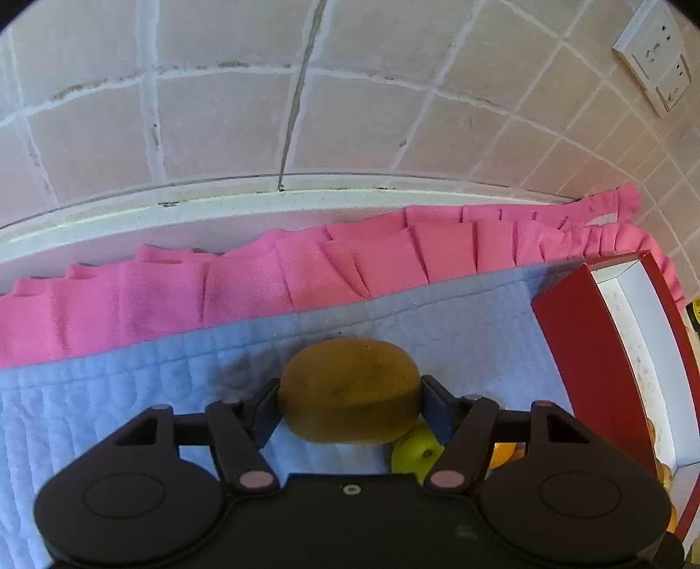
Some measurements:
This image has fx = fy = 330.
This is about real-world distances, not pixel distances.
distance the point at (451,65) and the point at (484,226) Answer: about 13.4 centimeters
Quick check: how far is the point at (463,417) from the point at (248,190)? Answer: about 17.5 centimeters
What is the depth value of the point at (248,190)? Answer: about 19.0 centimeters
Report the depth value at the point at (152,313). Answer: about 15.1 centimeters
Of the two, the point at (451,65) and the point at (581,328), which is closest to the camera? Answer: the point at (451,65)
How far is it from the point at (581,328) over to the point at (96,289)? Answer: about 32.6 centimeters
